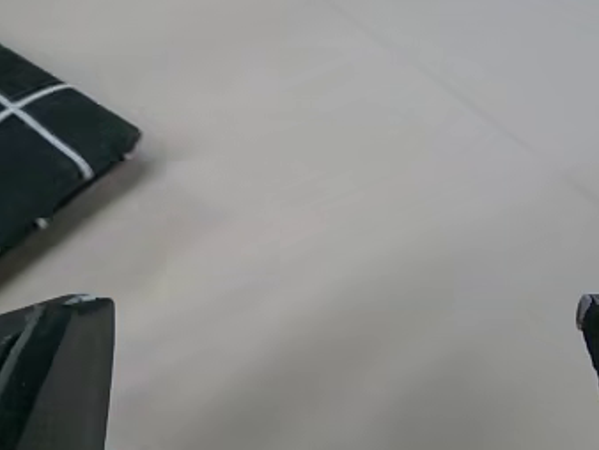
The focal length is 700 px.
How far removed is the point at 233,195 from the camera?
0.23 meters

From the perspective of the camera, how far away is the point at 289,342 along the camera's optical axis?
202mm

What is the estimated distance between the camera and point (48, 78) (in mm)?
225

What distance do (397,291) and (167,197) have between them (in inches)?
3.14

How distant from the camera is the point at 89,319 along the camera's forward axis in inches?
3.32

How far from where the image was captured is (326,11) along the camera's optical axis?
1.011 ft

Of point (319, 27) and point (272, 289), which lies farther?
point (319, 27)

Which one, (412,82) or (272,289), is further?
(412,82)

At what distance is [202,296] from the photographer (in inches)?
8.14

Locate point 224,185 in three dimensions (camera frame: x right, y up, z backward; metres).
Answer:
(-0.025, 0.013, -0.234)

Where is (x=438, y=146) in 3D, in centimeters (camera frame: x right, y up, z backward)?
(5.4, 3.0, -27.5)

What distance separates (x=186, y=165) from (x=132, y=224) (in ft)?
0.10

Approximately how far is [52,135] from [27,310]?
13.9 cm

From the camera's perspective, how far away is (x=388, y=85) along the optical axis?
28.9 cm

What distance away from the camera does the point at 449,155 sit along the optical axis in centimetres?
27.3

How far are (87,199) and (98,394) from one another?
140mm

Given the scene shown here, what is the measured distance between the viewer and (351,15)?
1.019 feet

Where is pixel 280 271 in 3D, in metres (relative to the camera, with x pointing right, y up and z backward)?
(-0.006, -0.015, -0.219)

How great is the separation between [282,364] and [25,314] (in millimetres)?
124
